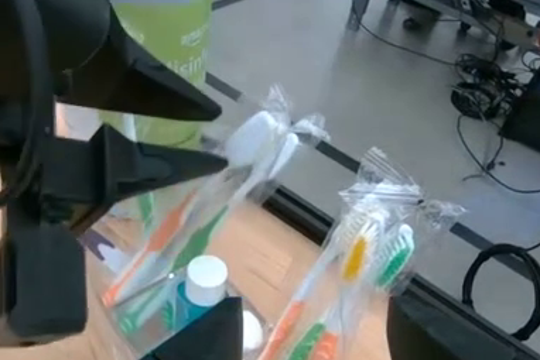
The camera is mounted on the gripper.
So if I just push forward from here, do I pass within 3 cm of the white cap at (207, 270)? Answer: No
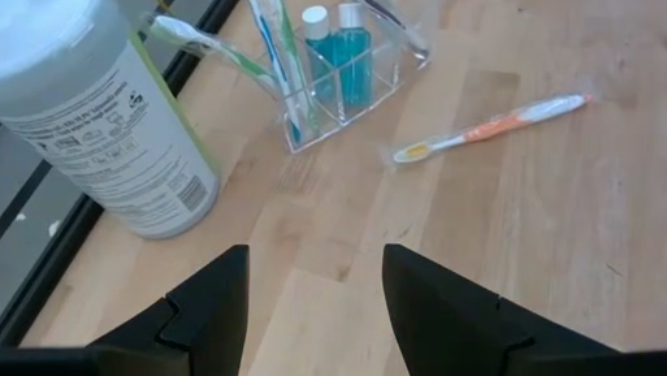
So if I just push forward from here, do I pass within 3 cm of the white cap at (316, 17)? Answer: No
